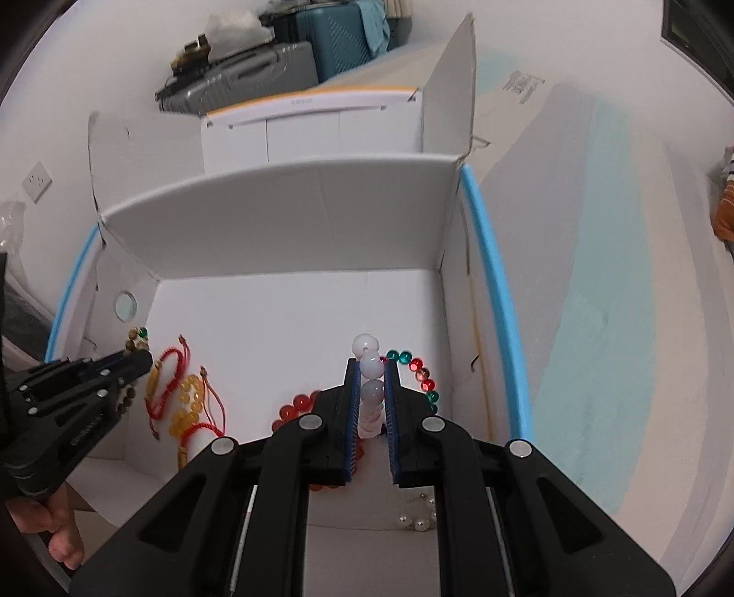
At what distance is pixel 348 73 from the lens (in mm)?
642

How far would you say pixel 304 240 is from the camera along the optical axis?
0.228 meters

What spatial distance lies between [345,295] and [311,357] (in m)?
0.062

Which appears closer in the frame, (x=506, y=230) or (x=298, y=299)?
(x=298, y=299)

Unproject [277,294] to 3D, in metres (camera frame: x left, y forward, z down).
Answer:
(0.092, 0.257, -0.005)

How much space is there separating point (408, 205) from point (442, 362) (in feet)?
0.404

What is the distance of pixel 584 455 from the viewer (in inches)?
6.35

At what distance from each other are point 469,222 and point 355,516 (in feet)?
0.697

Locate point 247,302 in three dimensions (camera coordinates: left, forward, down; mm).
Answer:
(123, 254, 3)

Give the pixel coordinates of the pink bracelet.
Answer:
(370, 367)

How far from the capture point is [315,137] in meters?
0.350

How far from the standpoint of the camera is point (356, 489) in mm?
172

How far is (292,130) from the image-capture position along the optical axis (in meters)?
0.344

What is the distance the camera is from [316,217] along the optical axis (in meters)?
0.205

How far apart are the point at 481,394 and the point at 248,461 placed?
0.373 feet

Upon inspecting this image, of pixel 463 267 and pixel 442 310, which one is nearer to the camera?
pixel 463 267

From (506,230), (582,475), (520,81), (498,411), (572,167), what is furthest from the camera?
(520,81)

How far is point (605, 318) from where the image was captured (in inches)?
8.80
